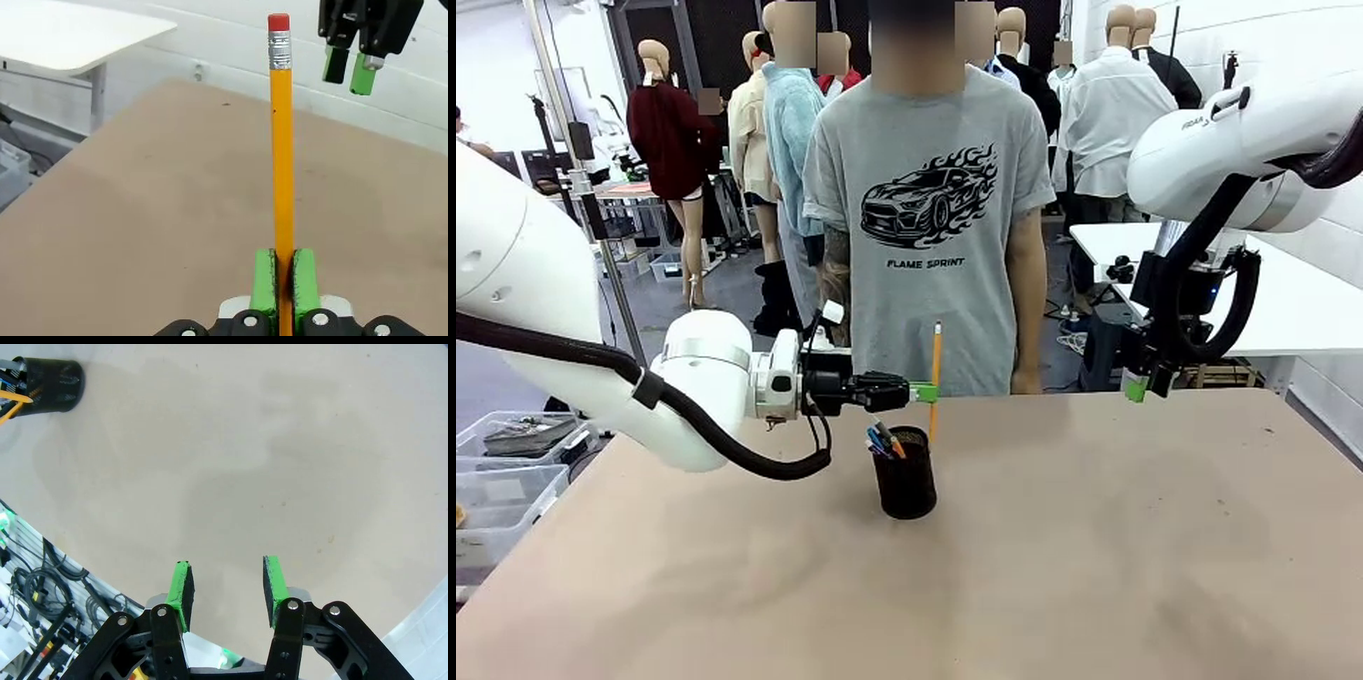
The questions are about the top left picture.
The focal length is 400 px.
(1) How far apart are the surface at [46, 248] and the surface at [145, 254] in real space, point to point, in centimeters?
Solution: Around 9.9 cm.
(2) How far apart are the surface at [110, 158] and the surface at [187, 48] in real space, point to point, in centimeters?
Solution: Around 123.1 cm.
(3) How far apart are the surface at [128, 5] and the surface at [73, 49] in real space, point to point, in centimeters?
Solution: Around 90.5 cm.
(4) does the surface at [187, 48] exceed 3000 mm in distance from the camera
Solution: No.
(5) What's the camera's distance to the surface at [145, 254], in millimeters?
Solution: Around 383 mm.
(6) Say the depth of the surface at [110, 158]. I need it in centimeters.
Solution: Around 51.0 cm.
